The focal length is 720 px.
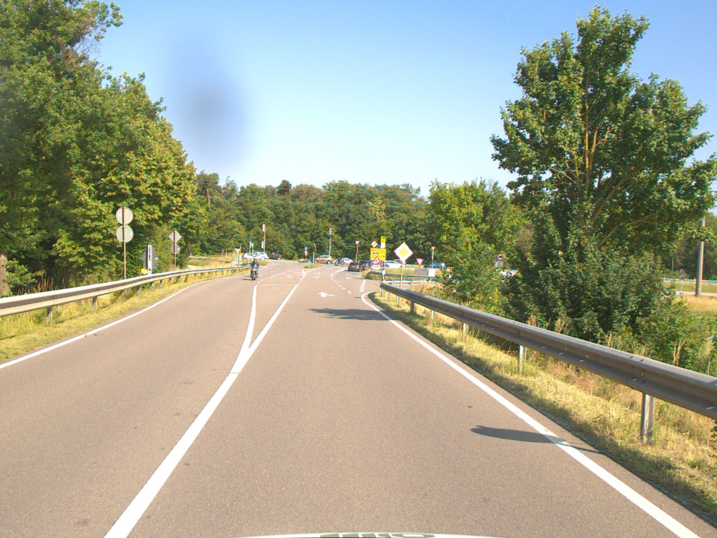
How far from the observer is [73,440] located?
6106mm

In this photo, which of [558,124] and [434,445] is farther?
[558,124]

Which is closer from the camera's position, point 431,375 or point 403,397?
point 403,397

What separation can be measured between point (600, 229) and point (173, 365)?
1110 centimetres

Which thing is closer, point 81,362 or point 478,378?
point 478,378

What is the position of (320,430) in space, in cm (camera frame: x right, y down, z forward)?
(-36, 145, 684)

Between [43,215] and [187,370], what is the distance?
1587cm

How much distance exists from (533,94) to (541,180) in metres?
1.95

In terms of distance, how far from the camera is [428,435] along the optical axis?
21.7 feet

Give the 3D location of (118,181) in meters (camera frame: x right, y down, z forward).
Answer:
(-12.39, -4.29, 37.03)

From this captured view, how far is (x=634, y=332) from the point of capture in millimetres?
13153

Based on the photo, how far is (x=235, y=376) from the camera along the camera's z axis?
32.0ft

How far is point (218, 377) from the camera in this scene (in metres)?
9.64

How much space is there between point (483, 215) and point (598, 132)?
176 feet

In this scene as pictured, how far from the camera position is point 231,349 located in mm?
12800

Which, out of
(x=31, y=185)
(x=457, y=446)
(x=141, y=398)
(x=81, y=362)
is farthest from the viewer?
(x=31, y=185)

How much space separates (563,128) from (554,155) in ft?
2.48

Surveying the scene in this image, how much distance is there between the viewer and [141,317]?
19181 millimetres

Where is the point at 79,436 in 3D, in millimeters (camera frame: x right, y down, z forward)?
(-2469, 1407, 6342)

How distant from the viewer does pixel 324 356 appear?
12.1 m

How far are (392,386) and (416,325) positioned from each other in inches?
355

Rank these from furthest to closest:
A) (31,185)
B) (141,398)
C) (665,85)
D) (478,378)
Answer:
(31,185) > (665,85) > (478,378) > (141,398)

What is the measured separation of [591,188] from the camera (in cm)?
1900
